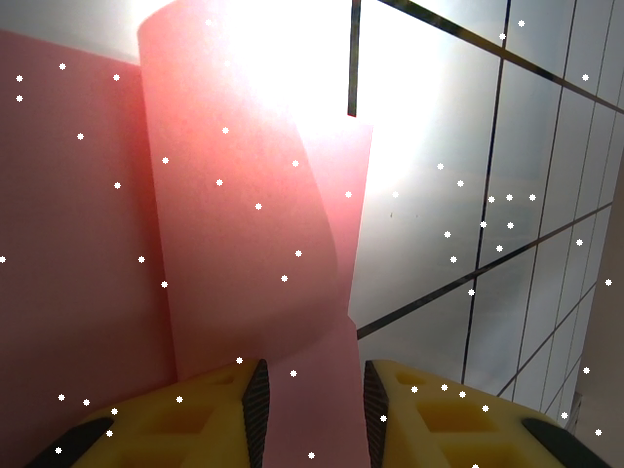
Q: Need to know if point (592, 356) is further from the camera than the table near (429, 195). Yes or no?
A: Yes
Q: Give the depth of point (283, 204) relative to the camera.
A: 0.088 m
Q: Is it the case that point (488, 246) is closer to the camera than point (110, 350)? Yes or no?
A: No
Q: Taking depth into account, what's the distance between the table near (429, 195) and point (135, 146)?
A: 0.105 m
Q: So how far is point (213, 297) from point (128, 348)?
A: 0.018 m
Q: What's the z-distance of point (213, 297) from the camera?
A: 0.081 m
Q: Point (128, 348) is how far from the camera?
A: 0.072 m
